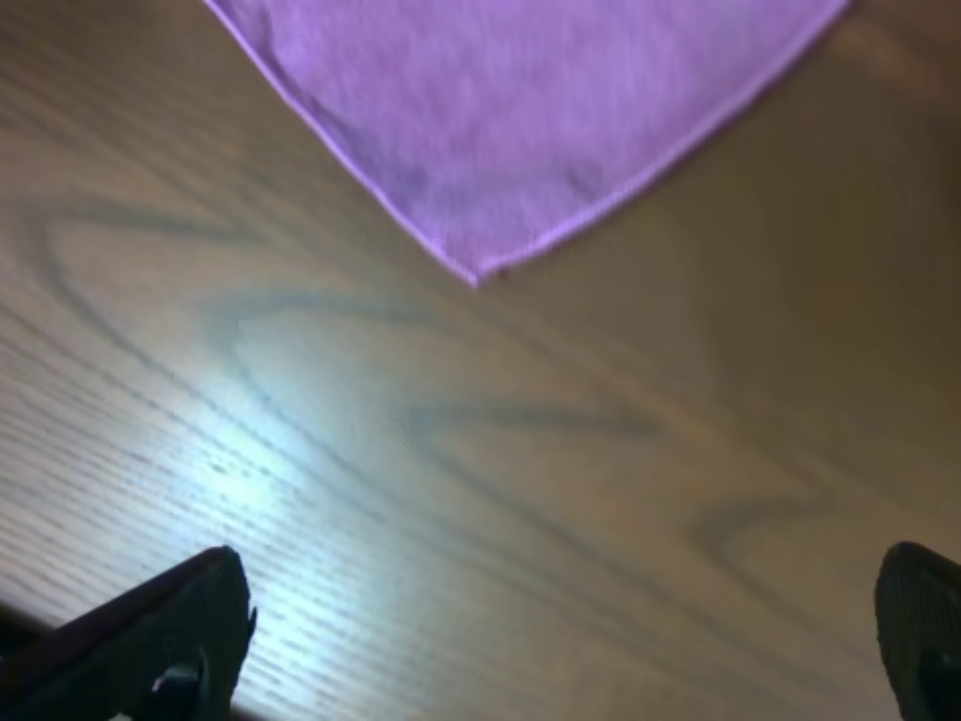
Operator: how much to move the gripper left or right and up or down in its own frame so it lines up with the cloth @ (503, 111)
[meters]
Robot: It's 0.02m to the left and 0.05m up in the gripper's frame.
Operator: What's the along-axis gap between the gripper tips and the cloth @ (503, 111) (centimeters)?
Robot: Approx. 23cm.
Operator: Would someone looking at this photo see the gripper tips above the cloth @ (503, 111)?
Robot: No.
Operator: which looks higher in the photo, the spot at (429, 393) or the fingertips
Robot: The spot at (429, 393) is higher in the photo.
